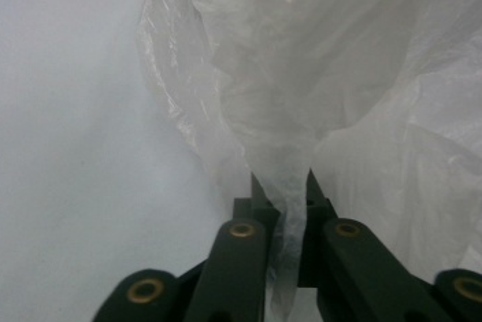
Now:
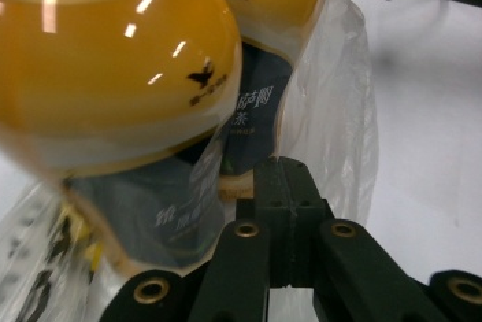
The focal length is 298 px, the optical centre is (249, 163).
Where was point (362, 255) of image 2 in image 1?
on the gripper
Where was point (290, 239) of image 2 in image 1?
moved
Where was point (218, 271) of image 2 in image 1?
on the gripper
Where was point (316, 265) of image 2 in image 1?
on the gripper
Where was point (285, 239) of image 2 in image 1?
moved
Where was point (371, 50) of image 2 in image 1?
out of view
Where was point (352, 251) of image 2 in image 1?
on the gripper
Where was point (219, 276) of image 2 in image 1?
on the gripper
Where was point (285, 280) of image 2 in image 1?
on the gripper
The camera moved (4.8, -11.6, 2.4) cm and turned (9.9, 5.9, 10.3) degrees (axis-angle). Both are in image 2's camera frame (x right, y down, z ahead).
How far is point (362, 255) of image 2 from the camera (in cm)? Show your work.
Same point in image 1: it moves with the camera, so can't triangulate
Depth ≈ 6.3 cm
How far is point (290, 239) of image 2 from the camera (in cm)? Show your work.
Same point in image 1: it moved, so can't triangulate
Depth ≈ 8.0 cm
